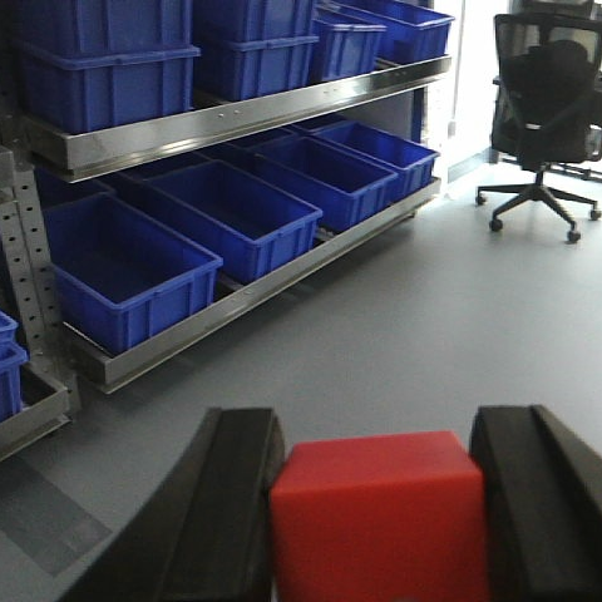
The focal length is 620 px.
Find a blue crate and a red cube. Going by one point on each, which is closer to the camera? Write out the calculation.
Blue crate: pixel (132, 276), depth ≈ 180.5 cm
Red cube: pixel (378, 517), depth ≈ 9.3 cm
Comparison: 9.3 < 180.5
Closer to the camera: red cube
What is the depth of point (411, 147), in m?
2.724
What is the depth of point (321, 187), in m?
2.209
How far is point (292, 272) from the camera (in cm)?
201.2
